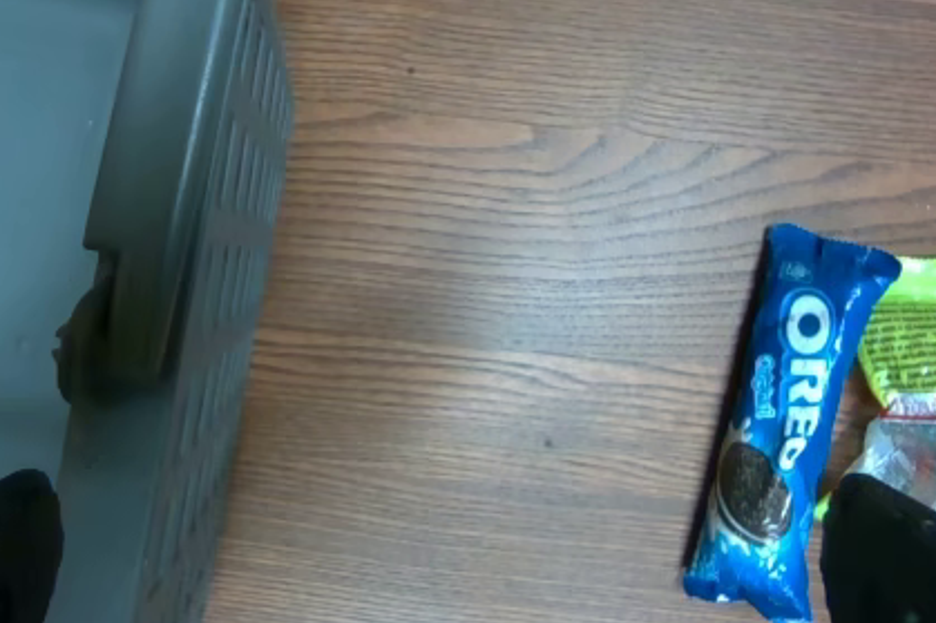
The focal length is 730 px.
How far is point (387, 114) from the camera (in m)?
0.390
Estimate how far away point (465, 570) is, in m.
0.386
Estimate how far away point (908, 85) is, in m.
0.400
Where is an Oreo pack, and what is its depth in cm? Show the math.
Pixel: (827, 275)
Opposite edges: (747, 599), (836, 241)
Size in pixels = sqrt((836 - 747)^2 + (599 - 241)^2) = 369 px
True size ≈ 18.7 cm
Depth = focal length * true size / size in pixels = 730 * 18.7 / 369 = 37.0 cm
